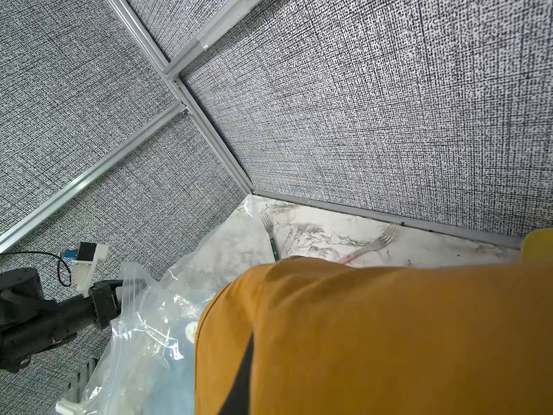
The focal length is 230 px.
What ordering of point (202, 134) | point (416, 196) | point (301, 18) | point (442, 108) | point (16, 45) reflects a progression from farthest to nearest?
point (202, 134) > point (16, 45) > point (416, 196) > point (301, 18) > point (442, 108)

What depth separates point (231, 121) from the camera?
0.760 metres

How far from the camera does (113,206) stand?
2.389 ft

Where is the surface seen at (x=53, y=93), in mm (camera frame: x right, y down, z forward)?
(-585, -278, 608)

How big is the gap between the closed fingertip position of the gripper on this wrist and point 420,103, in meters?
0.364

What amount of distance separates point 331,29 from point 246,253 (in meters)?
0.568

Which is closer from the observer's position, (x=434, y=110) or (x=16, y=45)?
(x=434, y=110)

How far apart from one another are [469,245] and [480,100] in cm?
23.5

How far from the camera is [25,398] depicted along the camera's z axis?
26.29 inches

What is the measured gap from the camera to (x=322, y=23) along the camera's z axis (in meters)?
0.360

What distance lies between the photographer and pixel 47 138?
61.5cm

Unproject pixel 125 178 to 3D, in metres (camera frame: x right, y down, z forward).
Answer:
(-0.476, -0.084, 0.738)

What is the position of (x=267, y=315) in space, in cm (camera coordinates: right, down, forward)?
(-0.4, 4.2, 10.0)

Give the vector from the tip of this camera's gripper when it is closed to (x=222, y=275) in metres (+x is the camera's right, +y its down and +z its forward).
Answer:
(-0.166, 0.142, 0.613)

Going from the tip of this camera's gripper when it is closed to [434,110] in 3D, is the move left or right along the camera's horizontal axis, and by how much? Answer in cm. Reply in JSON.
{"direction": "right", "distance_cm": 22.1}

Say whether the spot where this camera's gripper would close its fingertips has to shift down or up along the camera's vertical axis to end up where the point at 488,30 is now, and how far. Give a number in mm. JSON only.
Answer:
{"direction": "up", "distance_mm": 223}

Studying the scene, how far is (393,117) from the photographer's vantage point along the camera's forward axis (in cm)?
37.0

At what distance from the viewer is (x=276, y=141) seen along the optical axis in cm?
65.7

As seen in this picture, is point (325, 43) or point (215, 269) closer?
point (325, 43)

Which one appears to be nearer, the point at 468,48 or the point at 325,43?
the point at 468,48

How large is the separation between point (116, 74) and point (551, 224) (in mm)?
1007

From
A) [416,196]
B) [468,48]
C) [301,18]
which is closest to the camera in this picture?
[468,48]

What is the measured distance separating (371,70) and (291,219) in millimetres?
451

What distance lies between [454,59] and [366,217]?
35.0cm

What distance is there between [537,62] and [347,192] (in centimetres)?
37.7

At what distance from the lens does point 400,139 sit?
388 mm

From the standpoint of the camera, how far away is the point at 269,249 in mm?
684
